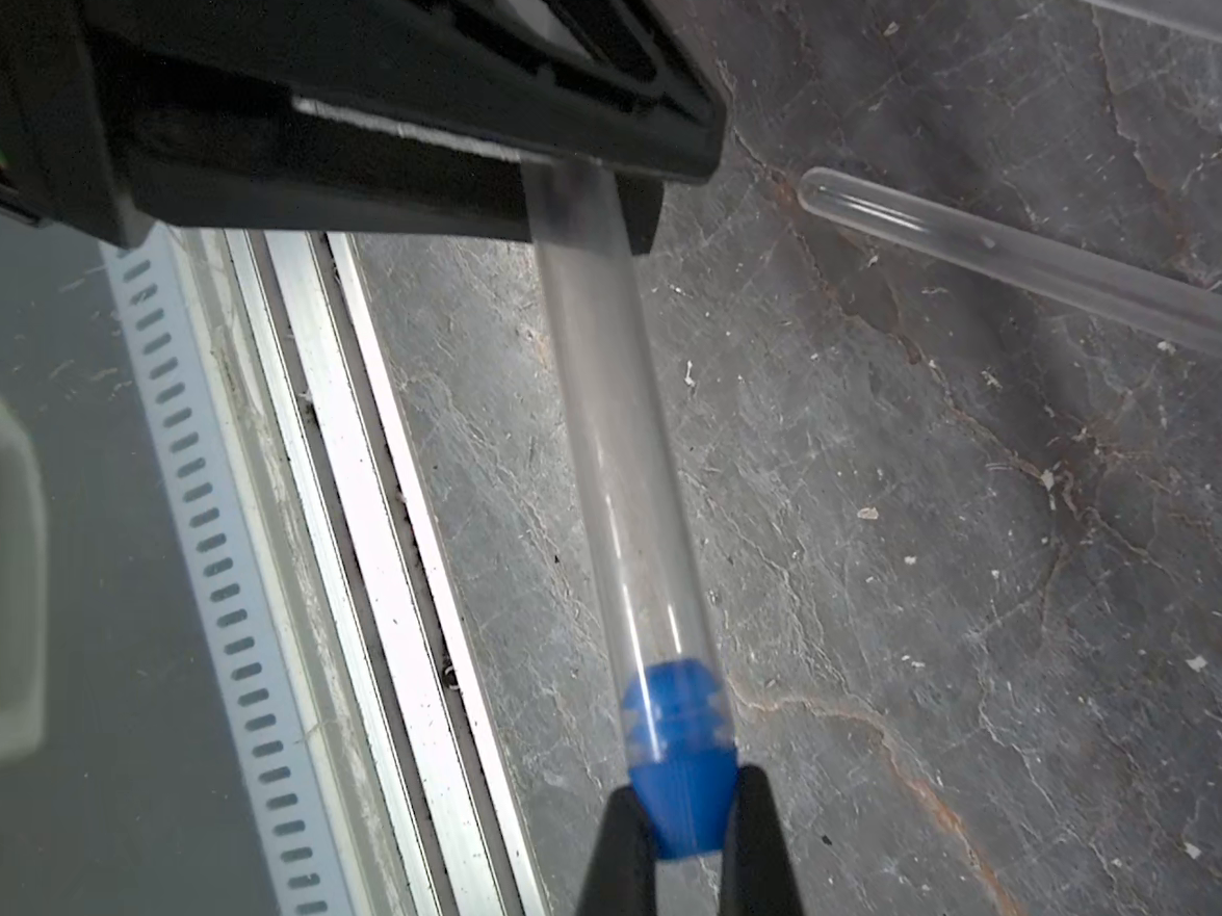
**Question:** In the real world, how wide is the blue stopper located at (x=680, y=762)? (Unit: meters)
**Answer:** Maybe 0.013 m.

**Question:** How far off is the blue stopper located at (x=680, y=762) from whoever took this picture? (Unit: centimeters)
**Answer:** I'd say 8.5 cm.

